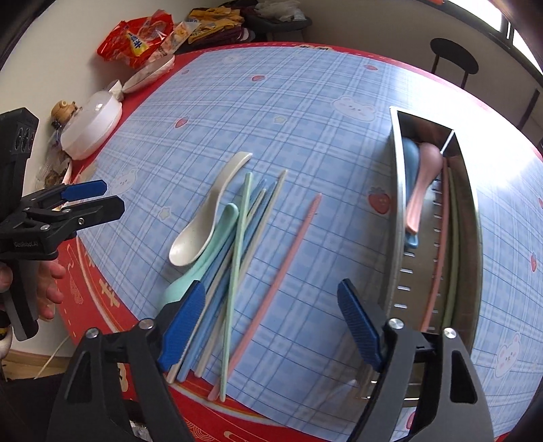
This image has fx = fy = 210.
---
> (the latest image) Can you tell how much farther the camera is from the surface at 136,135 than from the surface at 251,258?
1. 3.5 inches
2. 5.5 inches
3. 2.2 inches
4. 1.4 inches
2
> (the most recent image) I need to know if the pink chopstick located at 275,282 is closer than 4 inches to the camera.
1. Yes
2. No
2
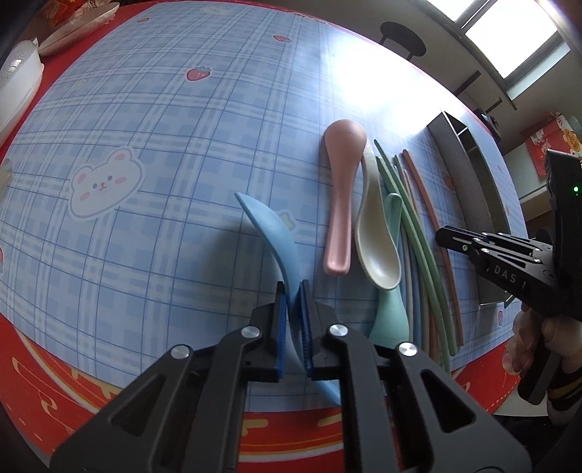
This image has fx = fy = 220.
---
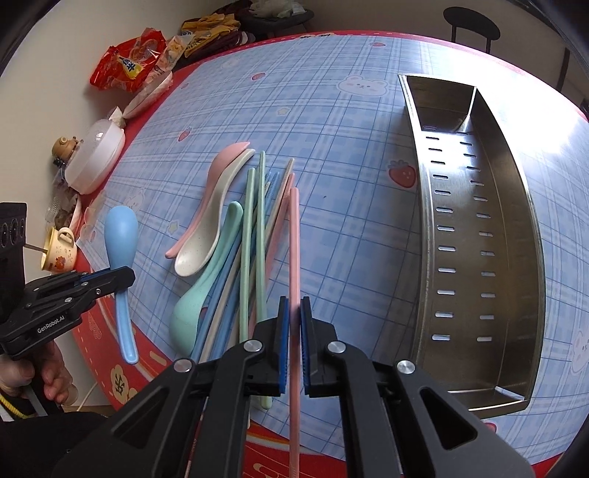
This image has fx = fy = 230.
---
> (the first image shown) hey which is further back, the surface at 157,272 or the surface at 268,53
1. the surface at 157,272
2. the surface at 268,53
2
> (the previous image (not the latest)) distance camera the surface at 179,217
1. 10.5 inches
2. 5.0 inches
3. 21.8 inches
2
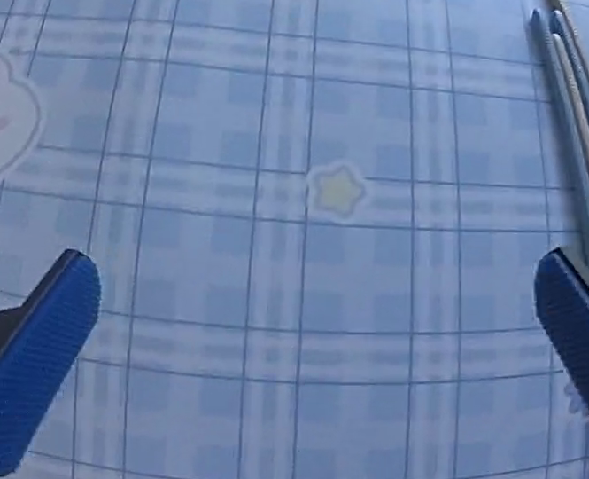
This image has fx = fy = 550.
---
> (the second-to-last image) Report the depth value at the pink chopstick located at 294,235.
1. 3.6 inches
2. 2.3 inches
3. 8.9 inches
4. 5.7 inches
4
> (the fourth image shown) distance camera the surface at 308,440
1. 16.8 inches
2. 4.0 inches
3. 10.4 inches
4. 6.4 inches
4
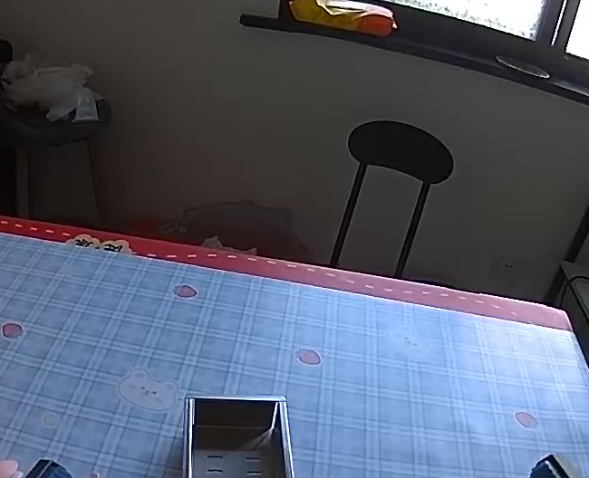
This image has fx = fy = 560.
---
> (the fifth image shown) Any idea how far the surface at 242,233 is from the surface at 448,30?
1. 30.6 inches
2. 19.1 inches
1
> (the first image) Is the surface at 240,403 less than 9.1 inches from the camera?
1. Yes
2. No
1
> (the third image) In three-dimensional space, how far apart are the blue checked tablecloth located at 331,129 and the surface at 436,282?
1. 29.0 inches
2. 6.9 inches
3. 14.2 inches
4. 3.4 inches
2
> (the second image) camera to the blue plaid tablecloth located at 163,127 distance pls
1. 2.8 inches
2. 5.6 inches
2
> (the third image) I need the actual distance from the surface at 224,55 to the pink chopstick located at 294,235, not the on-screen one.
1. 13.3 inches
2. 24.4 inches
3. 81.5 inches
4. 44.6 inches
2
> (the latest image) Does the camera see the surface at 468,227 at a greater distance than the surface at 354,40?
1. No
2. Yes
2
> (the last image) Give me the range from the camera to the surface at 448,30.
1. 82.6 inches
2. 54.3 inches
2
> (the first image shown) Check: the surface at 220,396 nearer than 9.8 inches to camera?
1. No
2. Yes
2
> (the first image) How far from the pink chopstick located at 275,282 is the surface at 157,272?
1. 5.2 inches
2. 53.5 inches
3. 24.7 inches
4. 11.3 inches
1
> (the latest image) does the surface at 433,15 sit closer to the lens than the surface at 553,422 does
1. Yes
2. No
2
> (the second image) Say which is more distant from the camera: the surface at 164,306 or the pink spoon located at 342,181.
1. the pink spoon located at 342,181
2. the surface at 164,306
1
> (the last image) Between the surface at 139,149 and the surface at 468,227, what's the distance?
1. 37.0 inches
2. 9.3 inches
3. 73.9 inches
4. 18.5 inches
1
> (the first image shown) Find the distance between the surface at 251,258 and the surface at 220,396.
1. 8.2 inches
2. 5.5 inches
2
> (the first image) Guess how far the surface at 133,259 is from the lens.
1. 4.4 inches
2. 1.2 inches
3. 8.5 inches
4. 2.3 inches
3
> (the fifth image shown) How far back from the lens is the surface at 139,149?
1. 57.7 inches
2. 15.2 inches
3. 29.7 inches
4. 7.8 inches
1
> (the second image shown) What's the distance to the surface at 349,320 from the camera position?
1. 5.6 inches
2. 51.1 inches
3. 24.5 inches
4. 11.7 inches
1
